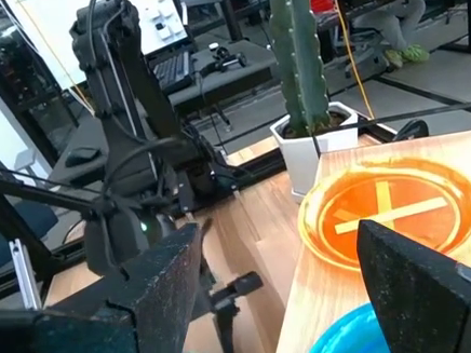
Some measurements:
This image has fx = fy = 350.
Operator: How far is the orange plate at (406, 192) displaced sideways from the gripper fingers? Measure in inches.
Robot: Probably 5.8 inches right.
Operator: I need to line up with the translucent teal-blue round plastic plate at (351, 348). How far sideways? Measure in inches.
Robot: I'd say 2.3 inches right.
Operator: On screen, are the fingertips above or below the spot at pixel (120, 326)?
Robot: In the picture, the fingertips are above the spot at pixel (120, 326).
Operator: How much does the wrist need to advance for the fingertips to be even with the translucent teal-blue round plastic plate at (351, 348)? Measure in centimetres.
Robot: That'd be 7.6 centimetres.
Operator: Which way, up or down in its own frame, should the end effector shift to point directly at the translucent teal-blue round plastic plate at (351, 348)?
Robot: You'd move down.
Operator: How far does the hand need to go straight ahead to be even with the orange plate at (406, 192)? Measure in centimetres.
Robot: Around 22.2 centimetres to go.
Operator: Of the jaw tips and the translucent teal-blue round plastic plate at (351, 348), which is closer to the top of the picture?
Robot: The jaw tips are closer to the top edge than the translucent teal-blue round plastic plate at (351, 348).
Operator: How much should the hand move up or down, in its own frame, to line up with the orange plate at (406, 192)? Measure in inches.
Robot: Move the gripper 3.2 inches down.
